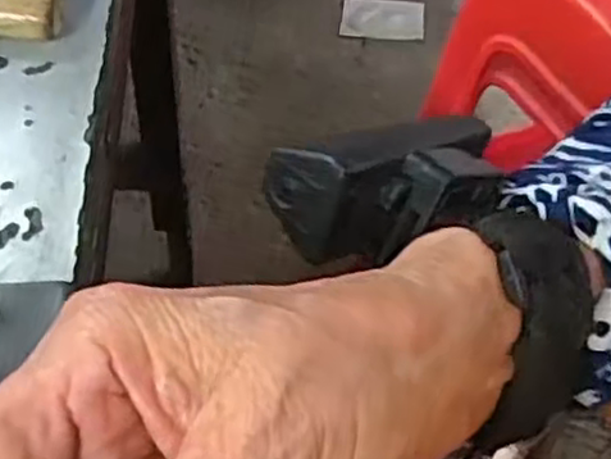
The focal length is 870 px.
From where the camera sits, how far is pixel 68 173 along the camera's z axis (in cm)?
28.6

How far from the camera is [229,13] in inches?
54.63

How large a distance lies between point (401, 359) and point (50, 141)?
0.164m

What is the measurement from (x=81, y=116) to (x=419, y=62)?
110.9 centimetres

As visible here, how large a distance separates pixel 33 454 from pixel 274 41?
130.1cm

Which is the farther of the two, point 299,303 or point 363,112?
point 363,112

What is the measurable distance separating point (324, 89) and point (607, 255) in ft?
3.577

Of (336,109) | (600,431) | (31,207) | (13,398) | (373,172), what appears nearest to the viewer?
(13,398)

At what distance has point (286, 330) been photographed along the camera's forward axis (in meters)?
0.178

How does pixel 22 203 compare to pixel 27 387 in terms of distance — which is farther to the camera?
pixel 22 203

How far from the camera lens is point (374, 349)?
0.596 feet

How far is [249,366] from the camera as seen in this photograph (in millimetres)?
171

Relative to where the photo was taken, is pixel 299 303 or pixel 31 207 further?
pixel 31 207

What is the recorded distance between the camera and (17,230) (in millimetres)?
270

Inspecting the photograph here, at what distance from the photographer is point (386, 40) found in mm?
1362

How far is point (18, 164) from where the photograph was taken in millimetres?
287

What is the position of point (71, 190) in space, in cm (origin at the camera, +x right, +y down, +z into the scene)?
(-7.8, -1.3, 28.2)

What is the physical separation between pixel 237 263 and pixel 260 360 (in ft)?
3.098

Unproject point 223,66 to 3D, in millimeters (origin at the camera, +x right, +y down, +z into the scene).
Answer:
(-122, -244, 1291)

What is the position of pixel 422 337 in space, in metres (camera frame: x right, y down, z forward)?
(0.024, 0.023, 0.189)

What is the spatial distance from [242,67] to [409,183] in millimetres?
1090

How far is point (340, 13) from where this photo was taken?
141.9 centimetres

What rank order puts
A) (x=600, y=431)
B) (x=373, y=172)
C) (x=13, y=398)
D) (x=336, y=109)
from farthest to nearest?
(x=336, y=109) → (x=600, y=431) → (x=373, y=172) → (x=13, y=398)
